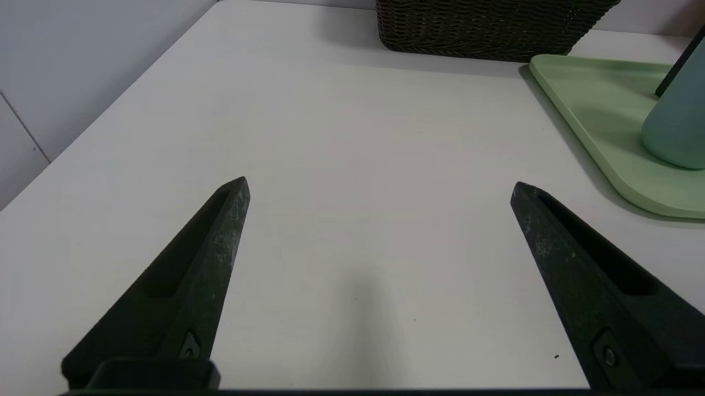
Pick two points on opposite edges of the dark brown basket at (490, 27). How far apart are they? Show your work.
Real span ≈ 24.1 cm
Edges: (378, 31), (588, 31)
Apparent span = 588 - 378 = 210 px
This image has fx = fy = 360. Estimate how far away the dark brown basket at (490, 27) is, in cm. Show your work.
Distance = focal length × real span / apparent span = 360 × 24.1 / 210 = 41.3 cm
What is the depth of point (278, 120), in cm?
31.6
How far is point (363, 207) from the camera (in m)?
0.246
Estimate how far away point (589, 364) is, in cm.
8.4
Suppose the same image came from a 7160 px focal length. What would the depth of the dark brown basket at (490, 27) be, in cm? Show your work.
Distance = focal length × real span / apparent span = 7160 × 24.1 / 210 = 821.7 cm
